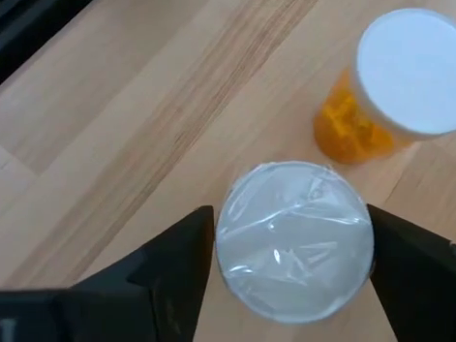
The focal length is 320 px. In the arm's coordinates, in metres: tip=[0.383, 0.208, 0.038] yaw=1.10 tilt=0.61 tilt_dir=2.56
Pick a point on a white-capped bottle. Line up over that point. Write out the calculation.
White-capped bottle: at (295, 239)
Spot straight below the gripper: (289, 221)
Offset right in the picture ≈ -0.001 m
Offset up in the picture ≈ -0.007 m
Picture right, in the arm's axes = (cos(yaw), sin(yaw)) = (cos(1.10), sin(1.10)) = (0.454, 0.891)
Picture up, in the arm's axes = (-sin(yaw), cos(yaw)) = (-0.891, 0.454)
Move = offset right · picture right + offset up · picture up = -0.001 · (0.454, 0.891) + (-0.007) · (-0.891, 0.454) = (0.006, -0.004) m
New position = tip + move = (0.383, 0.208) + (0.006, -0.004) = (0.389, 0.204) m
Length of the move = √(0.006² + (-0.004)²) = 0.007 m
Already lined up (within 0.02 m)? 0.007 < 0.02, so yes
